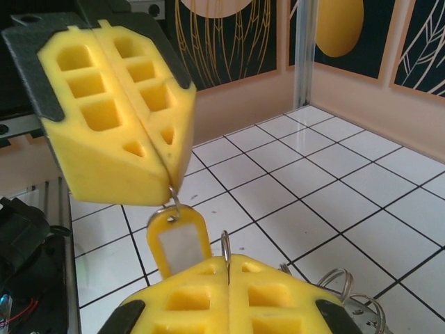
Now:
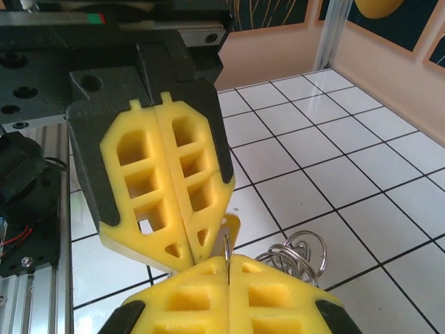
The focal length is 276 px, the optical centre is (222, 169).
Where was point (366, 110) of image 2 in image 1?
[350, 136]
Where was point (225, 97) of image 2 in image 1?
[215, 144]
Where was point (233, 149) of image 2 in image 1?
[230, 191]
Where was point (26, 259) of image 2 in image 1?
[34, 333]
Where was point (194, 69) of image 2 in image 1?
moved
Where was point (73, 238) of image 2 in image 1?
[81, 304]
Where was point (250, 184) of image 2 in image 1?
[252, 221]
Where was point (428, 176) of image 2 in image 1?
[423, 186]
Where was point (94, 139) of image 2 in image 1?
moved
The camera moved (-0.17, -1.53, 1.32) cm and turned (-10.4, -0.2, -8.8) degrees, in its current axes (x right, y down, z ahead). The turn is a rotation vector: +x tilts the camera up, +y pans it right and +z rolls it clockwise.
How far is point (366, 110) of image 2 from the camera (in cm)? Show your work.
Match in image 1: (350, 136)
Lens distortion: small
Corrected for the turn = (350, 136) rotated by (10.4, 0.2, 8.8) degrees = (363, 105)
Disparity in y = 105 - 110 = -5 px, too small to triangulate
Estimated depth ≈ 63.7 cm
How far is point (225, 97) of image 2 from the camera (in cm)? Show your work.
Match in image 1: (215, 144)
Lens distortion: small
Corrected for the turn = (215, 144) rotated by (10.4, 0.2, 8.8) degrees = (224, 92)
Disparity in y = 92 - 97 = -5 px, too small to triangulate
Estimated depth ≈ 67.6 cm
